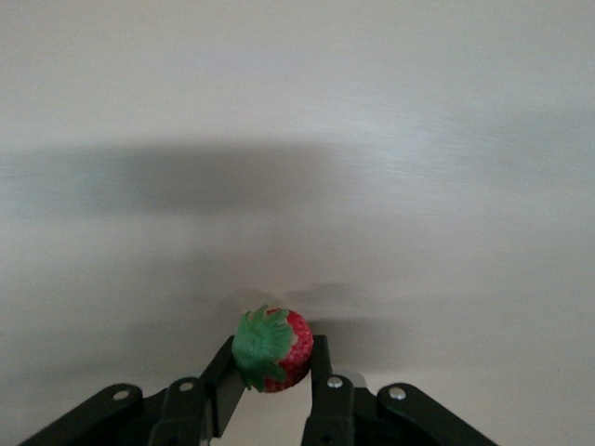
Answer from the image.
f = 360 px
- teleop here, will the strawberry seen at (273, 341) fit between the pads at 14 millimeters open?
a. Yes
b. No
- b.
